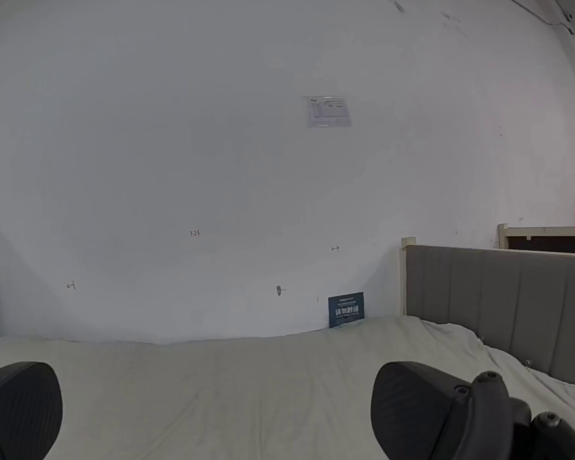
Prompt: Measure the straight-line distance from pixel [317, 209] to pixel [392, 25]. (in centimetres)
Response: about 126.6 cm

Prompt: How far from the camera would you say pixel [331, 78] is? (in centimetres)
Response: about 128.6 cm

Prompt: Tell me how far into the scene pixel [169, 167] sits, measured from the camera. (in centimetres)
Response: about 113.0 cm

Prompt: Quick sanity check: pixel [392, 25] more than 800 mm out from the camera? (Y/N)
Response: Y

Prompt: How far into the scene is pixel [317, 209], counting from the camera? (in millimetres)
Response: about 1250 mm

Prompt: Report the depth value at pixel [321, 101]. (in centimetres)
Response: about 127.2 cm

